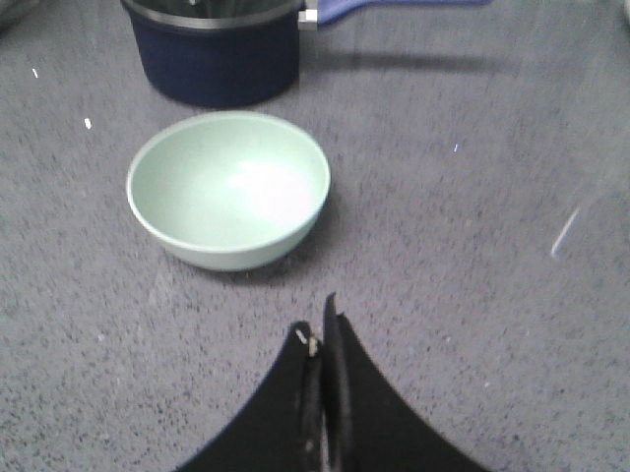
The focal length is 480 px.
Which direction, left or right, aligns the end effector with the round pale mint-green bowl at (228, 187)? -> left
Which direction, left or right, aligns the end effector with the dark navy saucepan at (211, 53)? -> left
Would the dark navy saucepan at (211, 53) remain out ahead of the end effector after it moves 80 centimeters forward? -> no
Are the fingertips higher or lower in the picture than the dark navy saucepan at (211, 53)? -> lower
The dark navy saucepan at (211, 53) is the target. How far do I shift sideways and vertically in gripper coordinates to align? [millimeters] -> left by 90 millimeters, then up by 62 millimeters
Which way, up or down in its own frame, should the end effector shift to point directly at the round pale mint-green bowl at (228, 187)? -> down
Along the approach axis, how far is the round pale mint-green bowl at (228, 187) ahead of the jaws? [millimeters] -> 278 millimeters
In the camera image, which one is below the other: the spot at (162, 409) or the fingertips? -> the spot at (162, 409)
